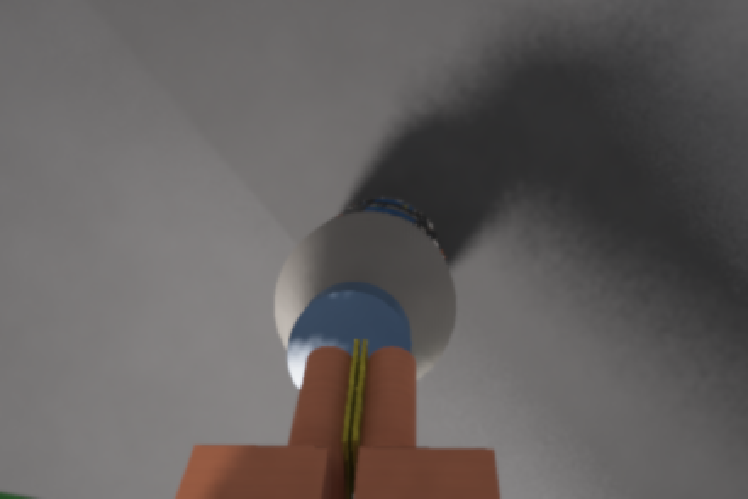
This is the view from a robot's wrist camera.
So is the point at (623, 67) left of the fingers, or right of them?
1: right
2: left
1
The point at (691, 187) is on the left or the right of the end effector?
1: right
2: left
1
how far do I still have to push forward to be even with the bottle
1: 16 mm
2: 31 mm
2
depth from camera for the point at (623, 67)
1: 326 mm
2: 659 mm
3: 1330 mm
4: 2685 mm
1
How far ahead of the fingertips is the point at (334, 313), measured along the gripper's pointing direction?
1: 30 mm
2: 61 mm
1
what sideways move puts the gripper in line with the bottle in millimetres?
3 mm to the left
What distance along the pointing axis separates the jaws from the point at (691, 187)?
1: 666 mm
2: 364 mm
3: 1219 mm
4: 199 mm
4
